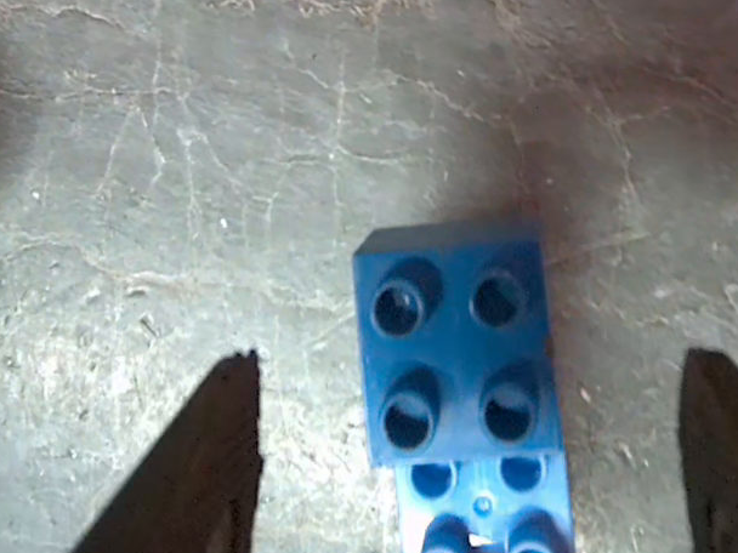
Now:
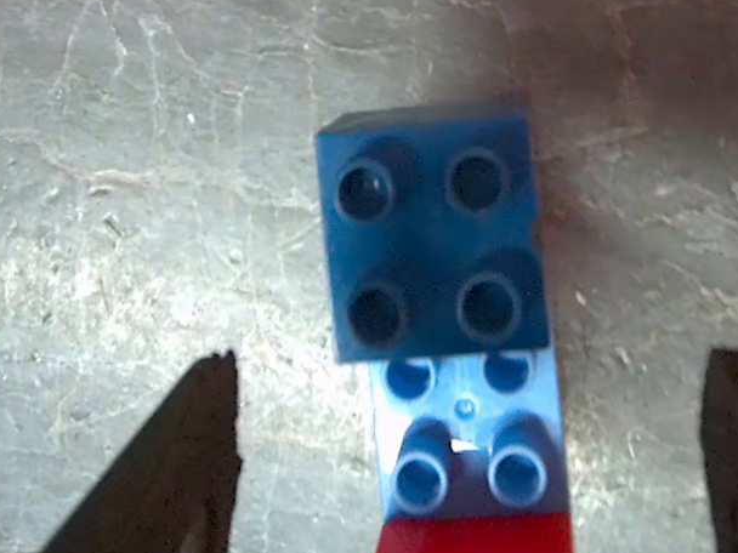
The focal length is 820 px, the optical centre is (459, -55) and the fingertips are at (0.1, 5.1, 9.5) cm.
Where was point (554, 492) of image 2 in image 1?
out of view
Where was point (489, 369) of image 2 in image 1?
[505, 469]
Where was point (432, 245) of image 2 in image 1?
[457, 358]
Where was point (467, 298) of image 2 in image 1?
[488, 405]
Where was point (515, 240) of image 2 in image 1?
[531, 353]
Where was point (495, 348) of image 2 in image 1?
[511, 449]
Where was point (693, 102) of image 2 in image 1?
[687, 209]
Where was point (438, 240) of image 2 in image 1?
[463, 353]
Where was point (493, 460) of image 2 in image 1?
out of view
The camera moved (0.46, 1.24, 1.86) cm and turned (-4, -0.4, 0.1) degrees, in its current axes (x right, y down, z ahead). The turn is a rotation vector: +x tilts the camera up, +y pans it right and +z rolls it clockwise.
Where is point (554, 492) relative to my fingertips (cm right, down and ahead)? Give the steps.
In image 1: out of view, so can't triangulate
Estimated depth ≈ 13.3 cm
Right of the camera ≈ 1.5 cm
Down from the camera ≈ 8.3 cm
Offset = (right, down, depth) − fingertips = (1.5, 8.3, 13.3) − (0.1, 5.1, 9.5) = (1.4, 3.2, 3.8) cm
Between the fingers? no
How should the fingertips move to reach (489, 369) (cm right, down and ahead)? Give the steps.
In image 1: (505, 469)
Lens distortion: small, but non-square pixels can throw off triangulation
Estimated depth ≈ 13.2 cm
Right of the camera ≈ 0.5 cm
Down from the camera ≈ 6.4 cm
Offset = (right, down, depth) − fingertips = (0.5, 6.4, 13.2) − (0.1, 5.1, 9.5) = (0.4, 1.3, 3.7) cm
Between the fingers? no
